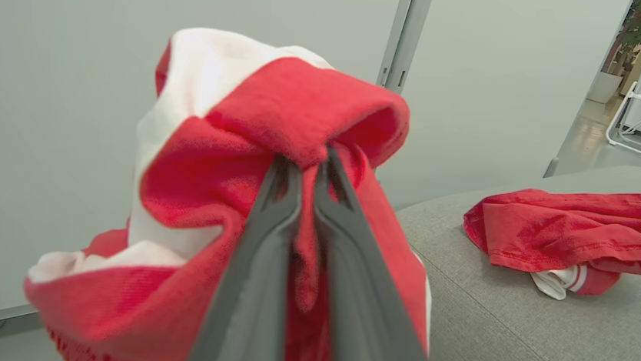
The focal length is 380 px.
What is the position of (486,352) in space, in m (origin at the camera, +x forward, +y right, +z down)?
(0.435, 0.178, 0.184)

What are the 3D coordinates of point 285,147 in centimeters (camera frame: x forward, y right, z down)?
(9.0, -0.8, -0.8)

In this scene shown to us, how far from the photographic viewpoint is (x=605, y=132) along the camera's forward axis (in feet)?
11.655

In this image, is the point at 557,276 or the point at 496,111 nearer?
the point at 557,276

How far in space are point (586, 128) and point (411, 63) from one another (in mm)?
3612

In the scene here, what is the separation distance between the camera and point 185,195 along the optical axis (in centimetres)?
9.7

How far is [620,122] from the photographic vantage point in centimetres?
331.2

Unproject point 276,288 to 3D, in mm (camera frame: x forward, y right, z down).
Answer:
(69, -8, 19)

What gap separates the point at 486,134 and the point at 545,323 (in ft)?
2.515

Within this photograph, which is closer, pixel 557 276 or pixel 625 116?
pixel 557 276

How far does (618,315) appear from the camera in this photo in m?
0.445

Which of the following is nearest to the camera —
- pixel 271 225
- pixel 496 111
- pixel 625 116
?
pixel 271 225

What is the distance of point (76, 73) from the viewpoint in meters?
0.443

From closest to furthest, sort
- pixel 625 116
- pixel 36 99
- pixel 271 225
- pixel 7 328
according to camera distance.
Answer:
1. pixel 271 225
2. pixel 36 99
3. pixel 7 328
4. pixel 625 116

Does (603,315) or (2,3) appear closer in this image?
(2,3)

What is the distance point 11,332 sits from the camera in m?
0.596

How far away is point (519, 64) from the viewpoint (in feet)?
3.337

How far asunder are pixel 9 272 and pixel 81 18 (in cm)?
38.9

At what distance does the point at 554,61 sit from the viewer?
111.0 cm

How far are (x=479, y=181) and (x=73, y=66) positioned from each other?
1133 mm

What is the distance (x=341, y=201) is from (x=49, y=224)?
59.6 centimetres

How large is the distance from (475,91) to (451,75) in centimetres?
12.2

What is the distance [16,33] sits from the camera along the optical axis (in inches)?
15.15
